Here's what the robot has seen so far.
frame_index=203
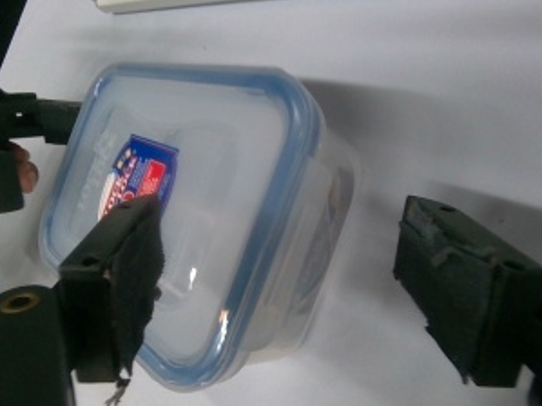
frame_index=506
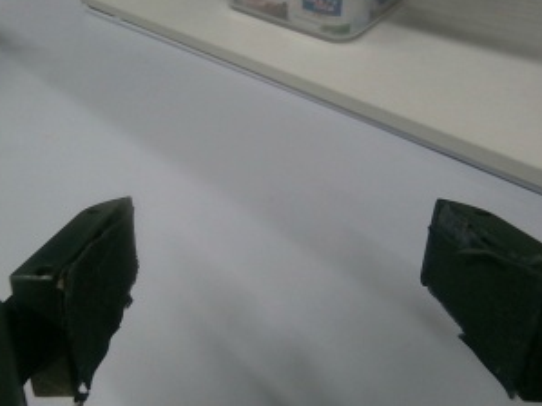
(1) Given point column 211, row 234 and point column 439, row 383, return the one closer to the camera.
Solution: Of point column 211, row 234 and point column 439, row 383, the lower depth value goes to point column 439, row 383.
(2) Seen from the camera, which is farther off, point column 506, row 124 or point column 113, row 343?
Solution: Of point column 506, row 124 and point column 113, row 343, the one sitting further away is point column 506, row 124.
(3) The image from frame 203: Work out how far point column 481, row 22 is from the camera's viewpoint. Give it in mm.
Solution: The range from the camera to point column 481, row 22 is 131mm.
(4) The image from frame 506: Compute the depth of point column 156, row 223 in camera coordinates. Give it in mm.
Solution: Point column 156, row 223 is at a depth of 187mm.
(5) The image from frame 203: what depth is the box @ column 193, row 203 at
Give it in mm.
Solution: The distance between the lens and the box @ column 193, row 203 is 116mm.
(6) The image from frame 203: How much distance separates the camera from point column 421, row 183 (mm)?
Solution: Seen from the camera, point column 421, row 183 lies at a depth of 131mm.
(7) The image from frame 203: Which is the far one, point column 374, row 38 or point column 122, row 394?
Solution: Between point column 374, row 38 and point column 122, row 394, the object deeper in the scene is point column 122, row 394.
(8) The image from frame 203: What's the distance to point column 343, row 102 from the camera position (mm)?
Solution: Point column 343, row 102 appears at a camera distance of 154mm.
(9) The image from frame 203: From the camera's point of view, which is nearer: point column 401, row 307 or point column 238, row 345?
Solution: Out of point column 401, row 307 and point column 238, row 345, closest to the camera is point column 238, row 345.
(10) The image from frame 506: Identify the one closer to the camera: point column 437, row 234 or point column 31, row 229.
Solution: Between point column 437, row 234 and point column 31, row 229, the one more in the foreground is point column 437, row 234.
